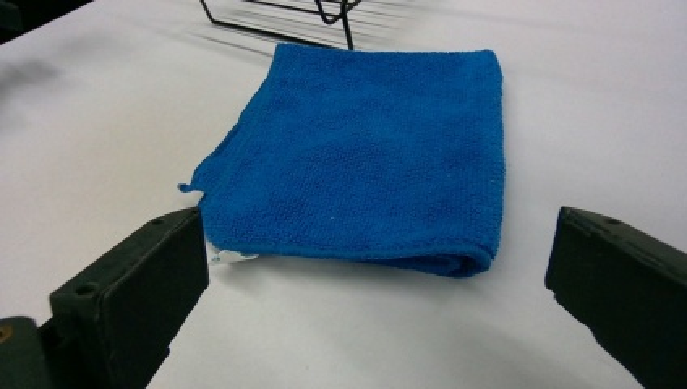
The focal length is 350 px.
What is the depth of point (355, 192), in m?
0.18
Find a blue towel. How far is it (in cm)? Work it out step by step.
Position in the image: (352, 174)
Endpoints: (210, 155), (502, 164)
Apparent size = √((502 - 210)² + (164 - 155)²) = 292 px
Physical size ≈ 16.2 cm
Depth = focal length × physical size / apparent size = 350 × 16.2 / 292 = 19.4 cm
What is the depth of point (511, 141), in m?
0.19
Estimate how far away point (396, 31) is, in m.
0.29
